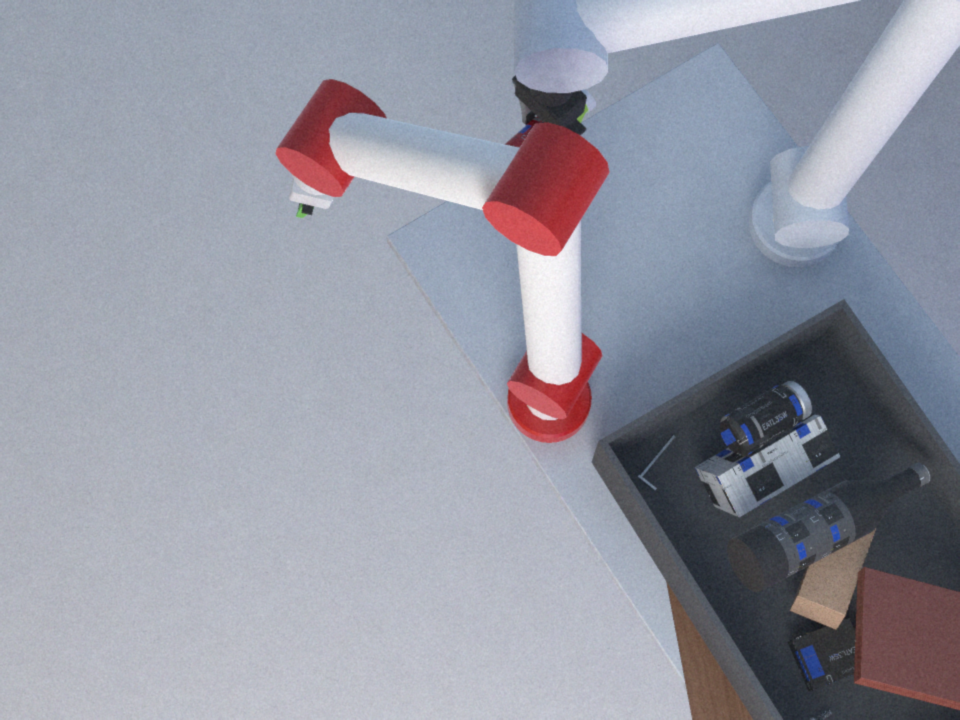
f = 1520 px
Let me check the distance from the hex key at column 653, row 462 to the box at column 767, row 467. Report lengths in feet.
0.6 ft

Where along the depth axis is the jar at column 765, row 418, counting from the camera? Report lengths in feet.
6.6 ft

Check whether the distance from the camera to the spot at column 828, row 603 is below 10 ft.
yes

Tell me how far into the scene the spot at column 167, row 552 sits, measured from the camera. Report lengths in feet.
9.6 ft

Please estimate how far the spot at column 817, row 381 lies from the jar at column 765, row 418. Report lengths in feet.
0.7 ft

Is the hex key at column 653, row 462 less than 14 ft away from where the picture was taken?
yes

